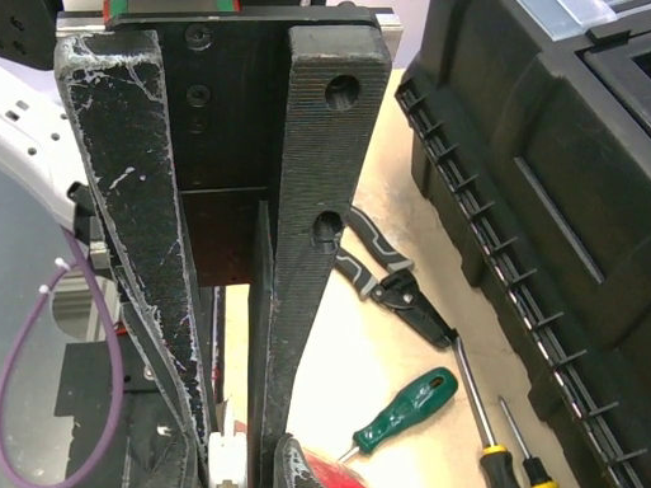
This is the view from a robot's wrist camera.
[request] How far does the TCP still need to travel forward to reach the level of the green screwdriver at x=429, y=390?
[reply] Around 7 inches.
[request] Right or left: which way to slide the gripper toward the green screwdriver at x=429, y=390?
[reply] Right.
